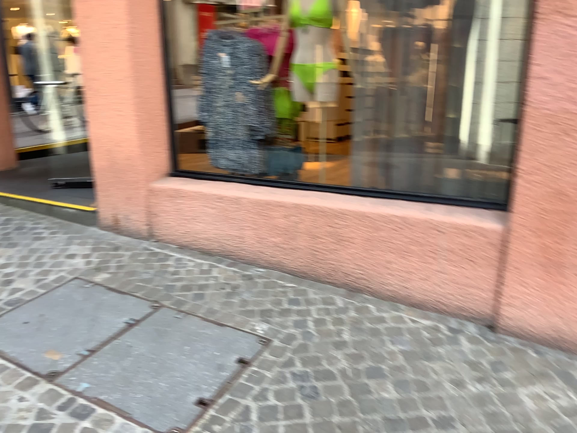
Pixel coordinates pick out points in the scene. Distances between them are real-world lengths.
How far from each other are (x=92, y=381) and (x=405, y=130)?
2151 millimetres

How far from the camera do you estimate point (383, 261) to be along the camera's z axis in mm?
2709

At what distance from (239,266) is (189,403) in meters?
1.28

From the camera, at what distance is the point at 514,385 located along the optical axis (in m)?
2.06

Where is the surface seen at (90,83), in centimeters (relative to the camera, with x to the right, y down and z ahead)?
(-138, -95, 340)

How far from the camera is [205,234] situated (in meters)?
3.30

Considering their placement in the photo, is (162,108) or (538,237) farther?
(162,108)

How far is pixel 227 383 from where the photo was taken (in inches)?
81.2

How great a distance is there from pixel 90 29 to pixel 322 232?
2.14 meters

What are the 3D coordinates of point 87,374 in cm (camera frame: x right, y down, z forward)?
(-87, 70, 212)

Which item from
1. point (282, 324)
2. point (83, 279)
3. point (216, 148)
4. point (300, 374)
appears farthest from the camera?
point (216, 148)

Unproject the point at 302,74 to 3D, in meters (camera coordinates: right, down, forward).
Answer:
(0.12, -0.95, 3.20)

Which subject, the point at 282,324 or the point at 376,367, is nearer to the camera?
the point at 376,367

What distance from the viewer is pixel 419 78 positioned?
2.80 meters

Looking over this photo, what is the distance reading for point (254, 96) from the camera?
11.8 feet

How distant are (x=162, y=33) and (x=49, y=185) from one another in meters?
2.10

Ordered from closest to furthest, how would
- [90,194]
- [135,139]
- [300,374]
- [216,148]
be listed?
[300,374] < [135,139] < [216,148] < [90,194]

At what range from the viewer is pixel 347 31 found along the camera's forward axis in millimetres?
3010

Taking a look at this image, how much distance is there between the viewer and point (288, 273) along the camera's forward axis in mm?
3035

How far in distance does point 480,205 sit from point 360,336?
997mm

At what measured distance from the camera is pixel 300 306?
8.71ft

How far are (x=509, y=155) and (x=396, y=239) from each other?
78 centimetres

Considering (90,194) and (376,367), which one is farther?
(90,194)
